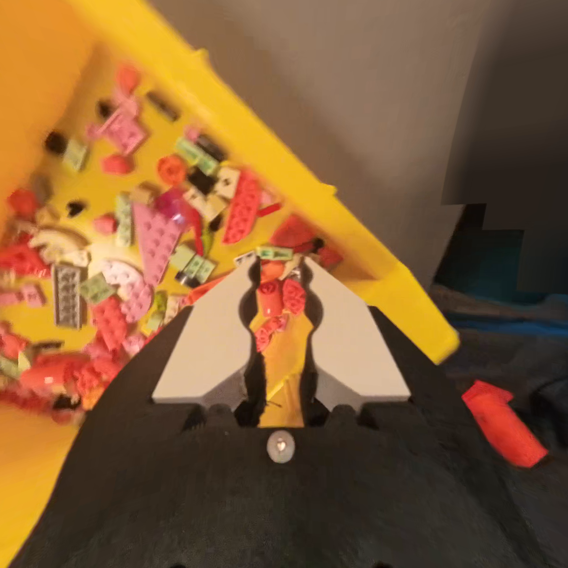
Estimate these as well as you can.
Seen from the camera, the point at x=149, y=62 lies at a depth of 9 cm.
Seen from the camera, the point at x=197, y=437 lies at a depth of 5 cm.
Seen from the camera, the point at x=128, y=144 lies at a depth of 13 cm.
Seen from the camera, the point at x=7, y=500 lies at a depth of 16 cm.
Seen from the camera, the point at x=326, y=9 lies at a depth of 13 cm.
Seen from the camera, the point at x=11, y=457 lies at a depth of 18 cm.
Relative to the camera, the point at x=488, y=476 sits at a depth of 5 cm.
